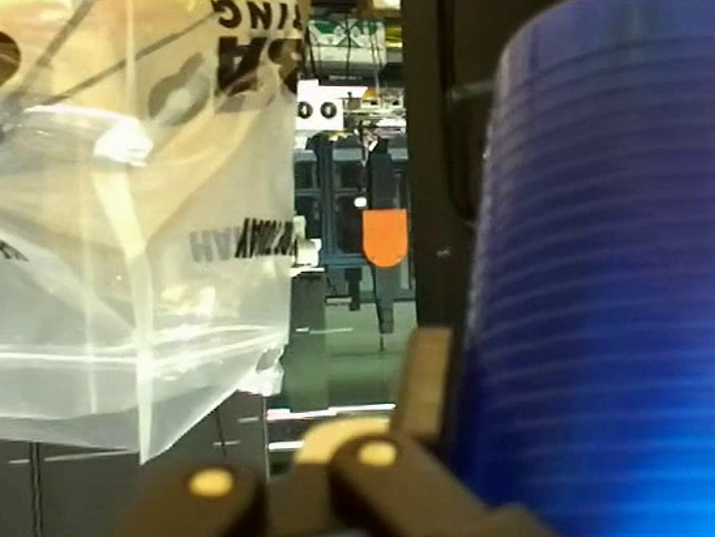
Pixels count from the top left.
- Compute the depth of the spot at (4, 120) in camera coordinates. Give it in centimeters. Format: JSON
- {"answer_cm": 56.3}
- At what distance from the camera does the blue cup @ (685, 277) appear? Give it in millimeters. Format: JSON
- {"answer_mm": 124}
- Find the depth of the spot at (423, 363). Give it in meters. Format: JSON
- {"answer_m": 0.143}
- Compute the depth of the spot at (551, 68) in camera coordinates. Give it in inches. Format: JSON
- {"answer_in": 5.9}
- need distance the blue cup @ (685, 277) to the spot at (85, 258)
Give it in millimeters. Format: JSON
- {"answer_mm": 475}
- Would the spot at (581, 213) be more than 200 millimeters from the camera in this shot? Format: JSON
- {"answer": false}
